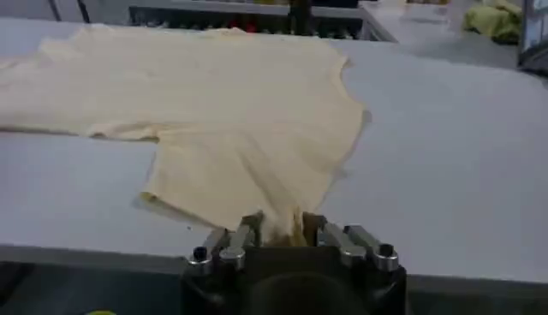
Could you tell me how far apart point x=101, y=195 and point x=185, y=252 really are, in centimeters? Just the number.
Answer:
10.1
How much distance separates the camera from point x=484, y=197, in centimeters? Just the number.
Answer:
28.2
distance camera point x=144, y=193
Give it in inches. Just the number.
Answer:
10.2
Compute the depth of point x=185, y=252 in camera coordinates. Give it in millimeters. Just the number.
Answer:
220
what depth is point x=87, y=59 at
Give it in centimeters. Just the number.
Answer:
46.3
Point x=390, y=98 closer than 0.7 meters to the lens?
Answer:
Yes.
